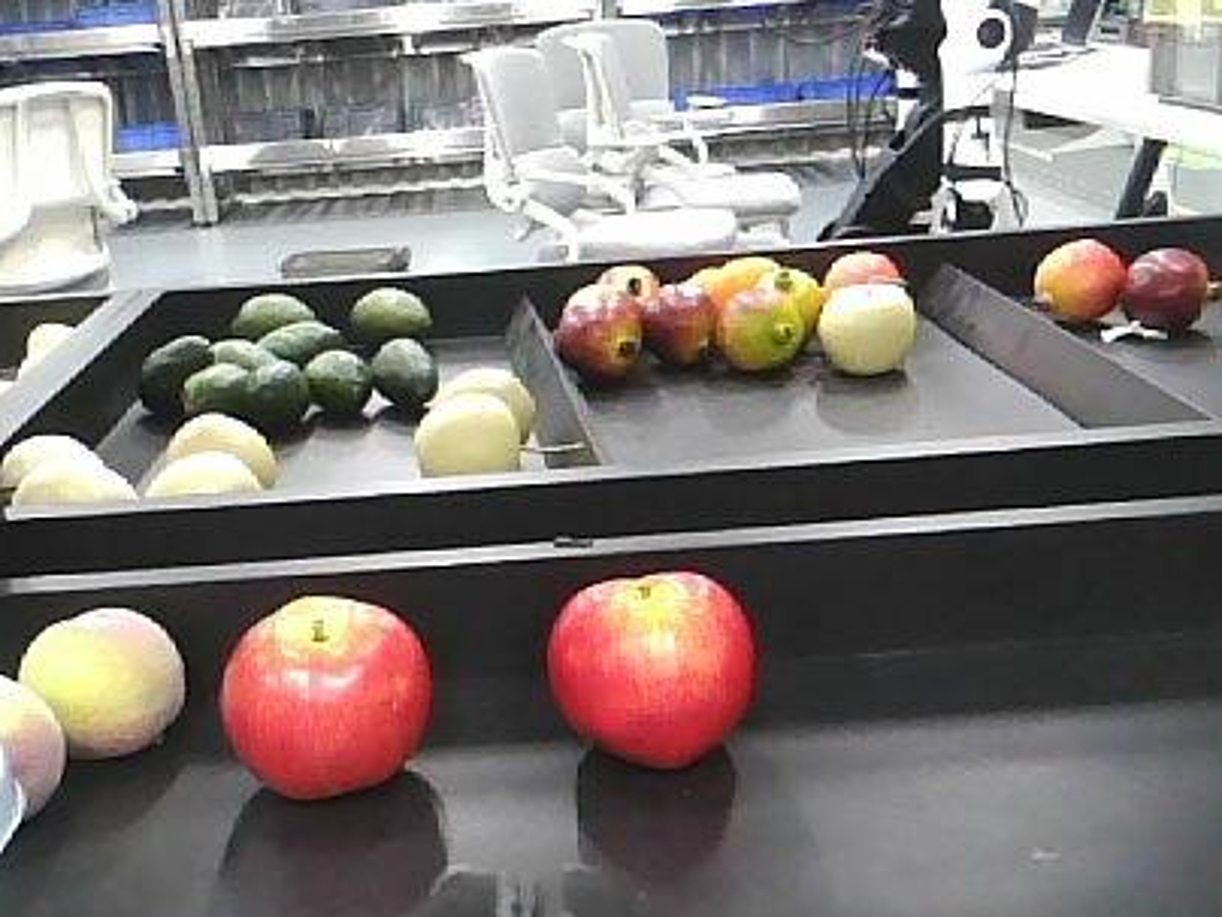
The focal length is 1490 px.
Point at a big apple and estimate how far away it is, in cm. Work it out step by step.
Pixel: (325, 685)
Edge pixels: (222, 697), (431, 697)
Apparent size = 431 − 222 = 209 px
Real size ≈ 9.6 cm
Distance = focal length × real size ÷ apparent size = 1490 × 9.6 ÷ 209 = 68.4 cm
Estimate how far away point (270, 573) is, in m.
0.801
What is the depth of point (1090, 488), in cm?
89.3
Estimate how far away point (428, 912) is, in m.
0.612
